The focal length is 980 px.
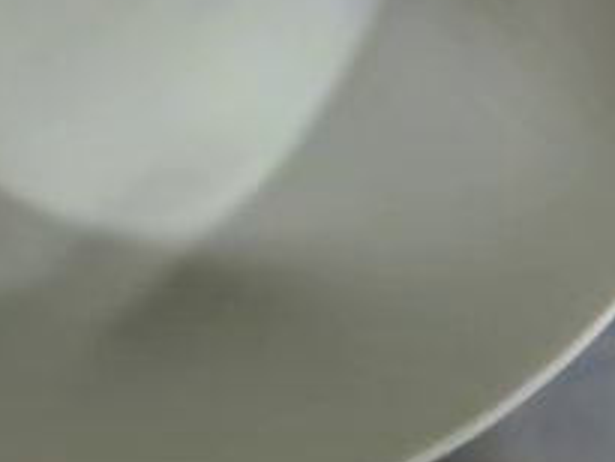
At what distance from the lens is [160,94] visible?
0.193 m

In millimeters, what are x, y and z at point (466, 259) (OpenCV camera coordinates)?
(26, 5, 181)

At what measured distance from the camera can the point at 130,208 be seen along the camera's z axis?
0.634 feet

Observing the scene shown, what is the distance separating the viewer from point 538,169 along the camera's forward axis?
0.592ft

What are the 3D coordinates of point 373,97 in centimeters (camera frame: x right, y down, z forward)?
(1.1, -2.5, 19.8)

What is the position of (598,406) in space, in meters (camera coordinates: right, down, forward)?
(0.067, 0.042, 0.251)

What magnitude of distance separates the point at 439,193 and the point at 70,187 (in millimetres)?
69

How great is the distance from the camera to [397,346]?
17.6 centimetres

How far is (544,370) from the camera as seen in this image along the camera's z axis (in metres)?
0.164

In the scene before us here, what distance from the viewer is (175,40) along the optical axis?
0.631ft

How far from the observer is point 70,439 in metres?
0.161

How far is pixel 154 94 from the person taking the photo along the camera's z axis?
0.631 feet

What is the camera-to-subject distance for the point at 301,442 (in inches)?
6.52

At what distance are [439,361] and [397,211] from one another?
0.106ft

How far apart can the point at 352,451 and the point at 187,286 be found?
5.0 cm
